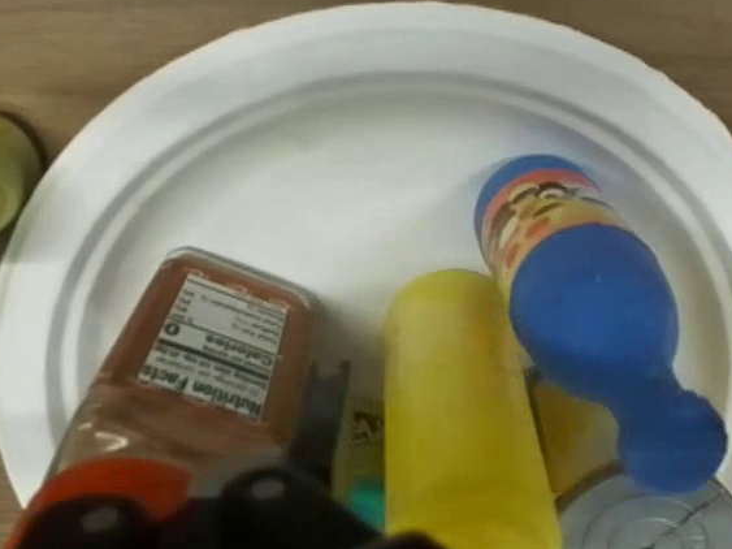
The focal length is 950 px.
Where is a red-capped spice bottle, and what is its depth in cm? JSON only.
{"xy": [199, 383], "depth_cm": 19.9}
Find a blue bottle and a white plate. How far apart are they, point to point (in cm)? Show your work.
Blue bottle: pixel (575, 269), depth ≈ 18.6 cm
White plate: pixel (297, 152), depth ≈ 24.0 cm
Difference across the image ≈ 6.8 cm
Depth difference = 24.0 - 18.6 = 5.4 cm
Total distance = √(difference across the image² + depth difference²) = √(6.8² + 5.4²) = 8.7 cm
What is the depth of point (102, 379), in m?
0.191
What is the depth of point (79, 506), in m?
0.108
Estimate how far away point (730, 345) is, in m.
0.254
